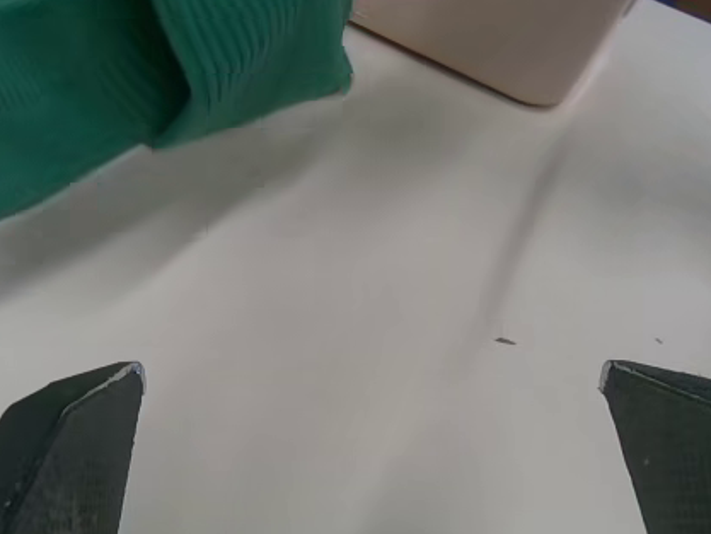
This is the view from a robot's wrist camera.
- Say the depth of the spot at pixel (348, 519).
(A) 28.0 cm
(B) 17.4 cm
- (B) 17.4 cm
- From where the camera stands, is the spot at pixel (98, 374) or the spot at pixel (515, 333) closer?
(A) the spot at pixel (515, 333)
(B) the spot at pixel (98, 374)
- (B) the spot at pixel (98, 374)
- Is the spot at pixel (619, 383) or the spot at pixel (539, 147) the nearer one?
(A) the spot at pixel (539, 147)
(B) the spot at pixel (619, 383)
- (B) the spot at pixel (619, 383)
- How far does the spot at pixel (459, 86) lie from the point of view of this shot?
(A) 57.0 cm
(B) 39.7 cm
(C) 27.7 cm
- (B) 39.7 cm
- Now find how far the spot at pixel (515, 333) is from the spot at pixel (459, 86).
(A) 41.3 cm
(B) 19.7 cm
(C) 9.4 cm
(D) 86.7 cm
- (B) 19.7 cm
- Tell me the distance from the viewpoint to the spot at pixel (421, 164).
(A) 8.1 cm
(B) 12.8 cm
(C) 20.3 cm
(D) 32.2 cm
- (D) 32.2 cm
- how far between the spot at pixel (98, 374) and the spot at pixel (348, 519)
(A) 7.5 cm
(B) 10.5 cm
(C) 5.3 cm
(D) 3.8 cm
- (B) 10.5 cm
